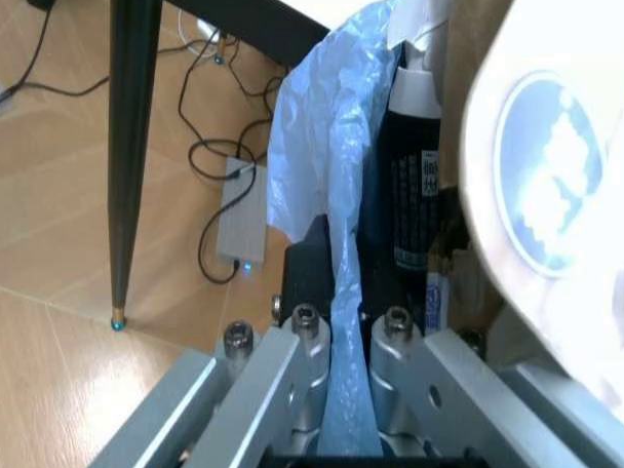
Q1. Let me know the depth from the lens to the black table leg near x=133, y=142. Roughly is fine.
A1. The camera is 42 cm from the black table leg near x=133, y=142.

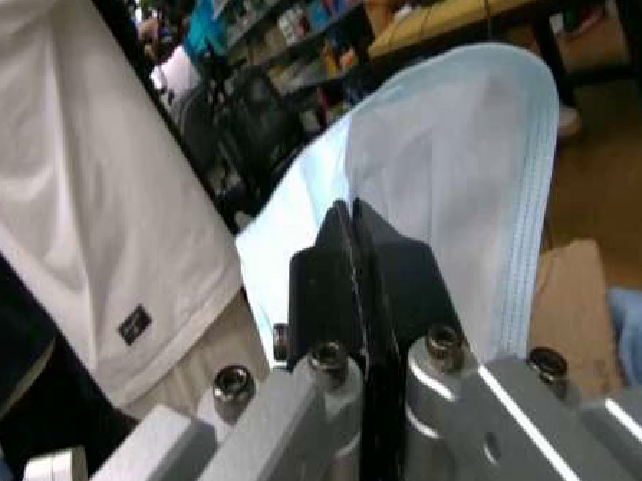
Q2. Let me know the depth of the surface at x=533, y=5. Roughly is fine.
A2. The camera is 106 cm from the surface at x=533, y=5.

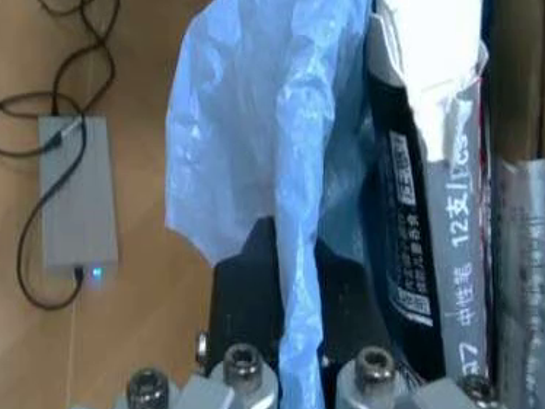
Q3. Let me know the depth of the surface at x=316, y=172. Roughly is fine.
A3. The camera is 11 cm from the surface at x=316, y=172.

